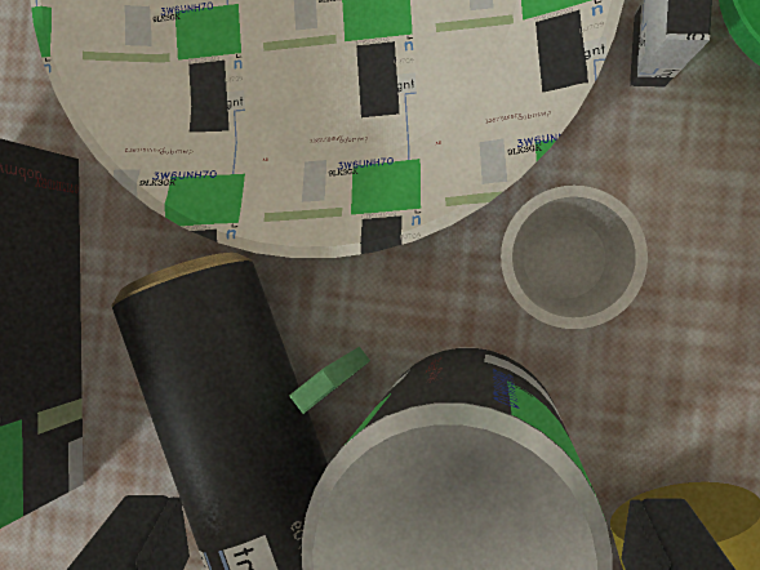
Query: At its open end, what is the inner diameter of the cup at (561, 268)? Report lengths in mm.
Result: 42
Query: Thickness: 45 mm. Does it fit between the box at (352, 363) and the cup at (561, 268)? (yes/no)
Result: yes
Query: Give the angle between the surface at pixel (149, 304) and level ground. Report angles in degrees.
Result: 4
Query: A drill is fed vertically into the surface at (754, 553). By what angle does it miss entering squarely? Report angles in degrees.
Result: 32
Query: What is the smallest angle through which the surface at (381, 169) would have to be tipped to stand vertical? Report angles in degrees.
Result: 66
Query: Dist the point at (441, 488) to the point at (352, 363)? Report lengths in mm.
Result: 96
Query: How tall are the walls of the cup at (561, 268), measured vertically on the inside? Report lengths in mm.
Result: 28
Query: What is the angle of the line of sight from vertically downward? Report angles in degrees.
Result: 10
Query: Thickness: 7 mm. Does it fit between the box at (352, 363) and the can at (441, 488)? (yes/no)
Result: yes
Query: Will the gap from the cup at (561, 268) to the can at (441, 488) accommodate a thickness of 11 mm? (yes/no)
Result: yes
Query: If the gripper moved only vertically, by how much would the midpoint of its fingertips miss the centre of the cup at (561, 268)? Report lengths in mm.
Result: 69
